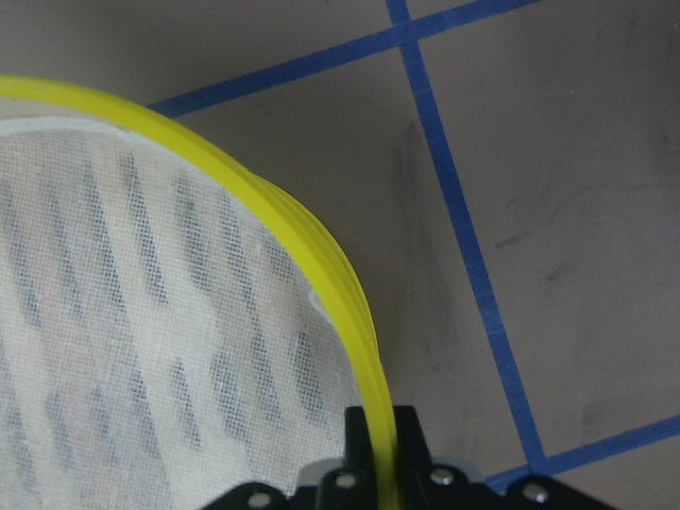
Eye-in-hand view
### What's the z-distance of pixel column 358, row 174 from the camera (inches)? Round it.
About 10 inches.

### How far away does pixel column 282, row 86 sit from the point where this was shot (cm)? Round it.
Close to 25 centimetres.

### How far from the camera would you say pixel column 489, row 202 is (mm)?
It's about 254 millimetres away.

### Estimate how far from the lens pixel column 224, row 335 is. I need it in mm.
I'd estimate 168 millimetres.

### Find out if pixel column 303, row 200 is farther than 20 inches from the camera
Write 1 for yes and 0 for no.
0

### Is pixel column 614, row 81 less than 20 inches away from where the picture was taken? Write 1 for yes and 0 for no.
1

